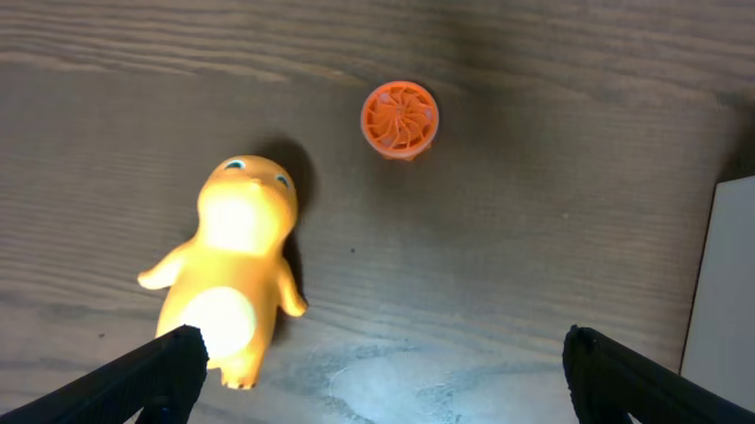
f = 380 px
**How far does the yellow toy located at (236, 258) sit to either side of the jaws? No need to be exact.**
0.08 metres left

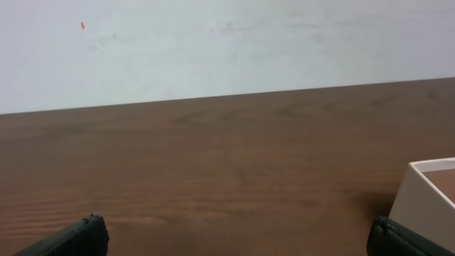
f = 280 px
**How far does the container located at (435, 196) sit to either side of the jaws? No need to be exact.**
0.15 metres right

